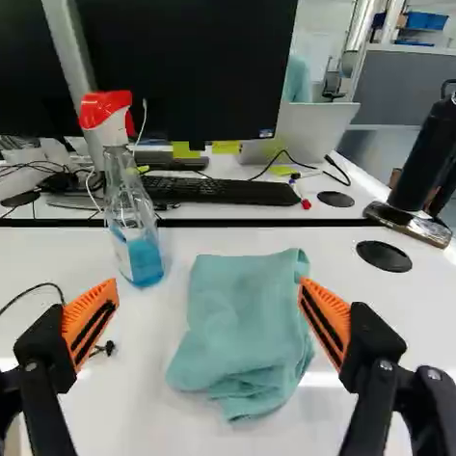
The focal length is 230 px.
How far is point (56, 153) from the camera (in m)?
0.634
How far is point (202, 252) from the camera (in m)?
0.440
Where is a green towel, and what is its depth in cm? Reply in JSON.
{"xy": [245, 352], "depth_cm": 23.4}
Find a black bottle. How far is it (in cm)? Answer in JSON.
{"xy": [438, 145], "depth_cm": 47.0}
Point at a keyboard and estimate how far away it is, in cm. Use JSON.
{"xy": [163, 188], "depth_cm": 58.5}
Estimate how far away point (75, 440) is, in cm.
21.3
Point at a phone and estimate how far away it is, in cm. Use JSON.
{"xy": [403, 222], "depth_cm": 50.2}
